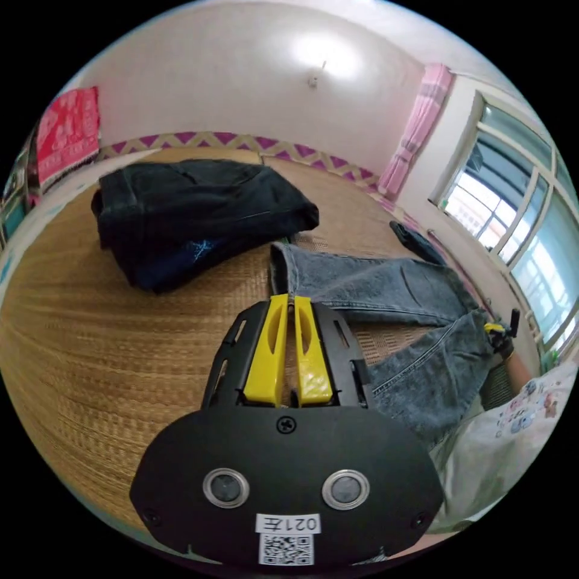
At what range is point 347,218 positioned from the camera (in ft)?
2.12

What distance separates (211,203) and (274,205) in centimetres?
13.5

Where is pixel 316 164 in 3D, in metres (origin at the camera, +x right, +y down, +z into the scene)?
(0.262, -1.458, 1.571)

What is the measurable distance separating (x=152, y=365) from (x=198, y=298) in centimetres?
11.3

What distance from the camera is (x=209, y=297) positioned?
0.23m

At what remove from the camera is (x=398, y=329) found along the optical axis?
12.46 inches

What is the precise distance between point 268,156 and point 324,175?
57.8 cm

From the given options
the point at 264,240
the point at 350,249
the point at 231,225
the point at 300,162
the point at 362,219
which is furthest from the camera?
the point at 300,162

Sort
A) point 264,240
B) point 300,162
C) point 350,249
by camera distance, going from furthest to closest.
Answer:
point 300,162
point 350,249
point 264,240

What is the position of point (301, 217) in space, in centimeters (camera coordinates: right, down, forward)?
(1.8, -17.5, 36.2)

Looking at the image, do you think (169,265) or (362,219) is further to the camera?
(362,219)

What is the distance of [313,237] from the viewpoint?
44.1cm

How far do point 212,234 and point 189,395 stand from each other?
0.21m

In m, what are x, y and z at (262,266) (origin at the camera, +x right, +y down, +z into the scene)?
(-0.057, -0.052, 0.304)

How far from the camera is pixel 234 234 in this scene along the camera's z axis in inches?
9.78

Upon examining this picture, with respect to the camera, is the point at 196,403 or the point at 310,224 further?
the point at 310,224

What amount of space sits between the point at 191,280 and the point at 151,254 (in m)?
0.08

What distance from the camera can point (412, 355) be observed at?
0.28m

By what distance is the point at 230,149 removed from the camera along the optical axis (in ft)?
3.78

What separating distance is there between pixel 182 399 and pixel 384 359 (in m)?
0.30

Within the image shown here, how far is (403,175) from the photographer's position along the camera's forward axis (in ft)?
4.84

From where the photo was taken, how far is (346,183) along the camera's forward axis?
1334mm

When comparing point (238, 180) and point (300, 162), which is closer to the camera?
point (238, 180)
